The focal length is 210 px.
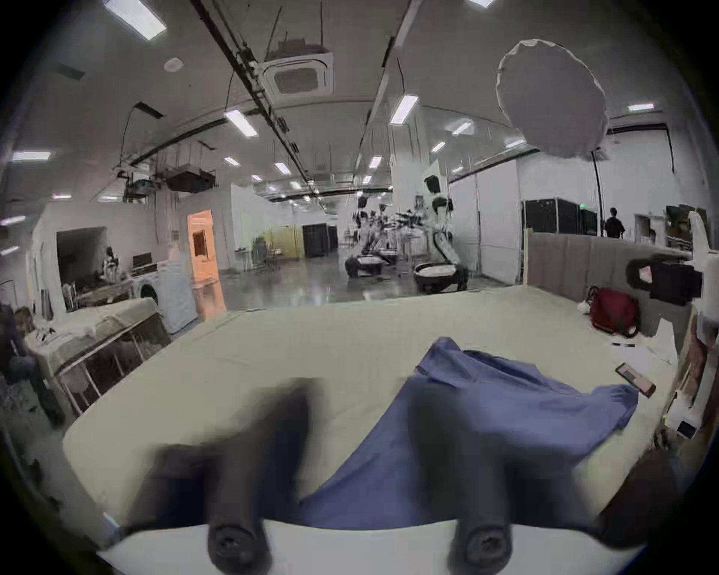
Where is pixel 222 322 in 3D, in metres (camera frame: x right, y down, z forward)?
(-0.695, 0.175, 0.924)

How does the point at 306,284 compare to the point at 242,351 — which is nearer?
the point at 242,351

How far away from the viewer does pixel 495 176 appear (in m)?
2.438

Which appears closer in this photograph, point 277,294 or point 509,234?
point 509,234

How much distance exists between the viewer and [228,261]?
6127mm

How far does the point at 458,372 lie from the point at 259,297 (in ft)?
11.510

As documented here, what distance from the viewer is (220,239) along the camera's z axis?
5.933m

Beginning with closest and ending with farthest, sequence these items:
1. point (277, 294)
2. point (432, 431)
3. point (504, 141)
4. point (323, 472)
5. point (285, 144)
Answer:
1. point (323, 472)
2. point (432, 431)
3. point (277, 294)
4. point (285, 144)
5. point (504, 141)

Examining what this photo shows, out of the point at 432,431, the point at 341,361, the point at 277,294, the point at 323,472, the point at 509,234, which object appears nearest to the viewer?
the point at 323,472

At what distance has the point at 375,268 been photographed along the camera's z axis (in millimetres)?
3886

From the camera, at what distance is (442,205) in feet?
7.661

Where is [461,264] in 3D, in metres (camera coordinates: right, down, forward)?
(1.352, -0.321, 2.607)

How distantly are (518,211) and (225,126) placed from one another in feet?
26.130

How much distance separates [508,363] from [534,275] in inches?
39.94

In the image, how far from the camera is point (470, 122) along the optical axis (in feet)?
18.125

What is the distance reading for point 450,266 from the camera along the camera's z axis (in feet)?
8.433

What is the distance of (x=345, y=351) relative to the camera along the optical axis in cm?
63.4

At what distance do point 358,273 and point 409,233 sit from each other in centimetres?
119.9

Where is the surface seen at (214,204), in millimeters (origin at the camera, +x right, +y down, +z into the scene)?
(-4808, -2772, 5632)

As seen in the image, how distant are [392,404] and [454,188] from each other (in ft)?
14.161

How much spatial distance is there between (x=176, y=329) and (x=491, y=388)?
2833 millimetres

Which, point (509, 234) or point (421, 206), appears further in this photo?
point (421, 206)

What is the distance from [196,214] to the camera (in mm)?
5626
